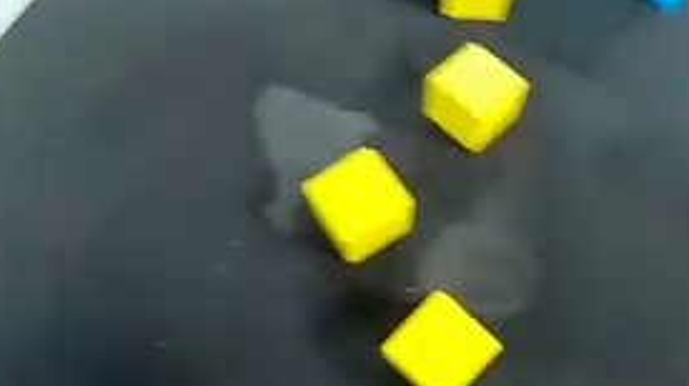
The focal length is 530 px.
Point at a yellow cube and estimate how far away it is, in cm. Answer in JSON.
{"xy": [442, 349], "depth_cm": 18.7}
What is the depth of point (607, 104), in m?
0.249
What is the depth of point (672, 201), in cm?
23.3
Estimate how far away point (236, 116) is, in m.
0.250
